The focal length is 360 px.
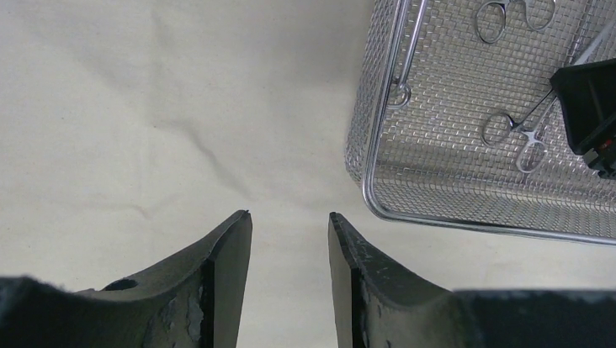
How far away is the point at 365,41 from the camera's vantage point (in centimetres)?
25.3

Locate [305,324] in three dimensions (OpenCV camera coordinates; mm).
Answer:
(-3, 134, 322)

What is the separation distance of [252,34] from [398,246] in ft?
0.670

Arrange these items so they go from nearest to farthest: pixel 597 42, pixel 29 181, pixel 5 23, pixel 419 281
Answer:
pixel 419 281 < pixel 5 23 < pixel 29 181 < pixel 597 42

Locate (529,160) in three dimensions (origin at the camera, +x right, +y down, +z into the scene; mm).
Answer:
(184, -12, 302)

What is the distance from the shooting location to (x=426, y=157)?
28.7 centimetres

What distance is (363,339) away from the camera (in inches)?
2.48

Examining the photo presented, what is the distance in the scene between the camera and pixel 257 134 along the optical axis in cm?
26.2

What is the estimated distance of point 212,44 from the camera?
23.9 centimetres

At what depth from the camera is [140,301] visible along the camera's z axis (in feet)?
0.174

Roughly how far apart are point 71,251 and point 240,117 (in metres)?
0.163

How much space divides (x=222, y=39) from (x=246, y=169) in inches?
3.58

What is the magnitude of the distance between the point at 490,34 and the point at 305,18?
13.7 cm

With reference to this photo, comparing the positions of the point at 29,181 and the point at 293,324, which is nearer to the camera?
the point at 29,181

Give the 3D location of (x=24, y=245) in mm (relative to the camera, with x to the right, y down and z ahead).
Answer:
(-209, 53, 262)

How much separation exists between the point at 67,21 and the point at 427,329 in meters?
0.269

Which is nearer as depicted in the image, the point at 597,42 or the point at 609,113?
the point at 609,113

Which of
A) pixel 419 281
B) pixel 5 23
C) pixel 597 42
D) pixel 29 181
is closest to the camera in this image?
pixel 419 281

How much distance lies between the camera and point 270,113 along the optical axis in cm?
25.8

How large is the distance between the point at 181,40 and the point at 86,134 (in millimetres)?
92

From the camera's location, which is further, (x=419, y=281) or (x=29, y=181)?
(x=29, y=181)

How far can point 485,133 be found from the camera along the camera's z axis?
28.9 centimetres

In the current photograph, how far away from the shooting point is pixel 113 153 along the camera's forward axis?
0.821 feet
